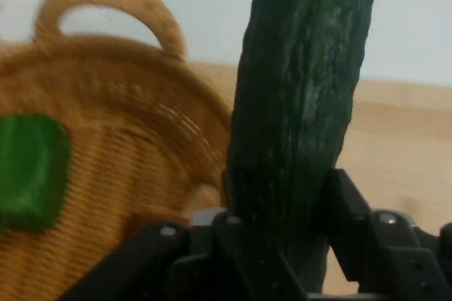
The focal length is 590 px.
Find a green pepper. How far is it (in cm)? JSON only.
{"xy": [14, 175], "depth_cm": 38.5}
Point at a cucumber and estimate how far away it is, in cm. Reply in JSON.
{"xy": [301, 58], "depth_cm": 15.3}
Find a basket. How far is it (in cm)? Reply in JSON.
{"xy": [146, 125], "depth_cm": 45.9}
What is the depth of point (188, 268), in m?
0.129
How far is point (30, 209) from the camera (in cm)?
38.0
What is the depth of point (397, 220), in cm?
13.6
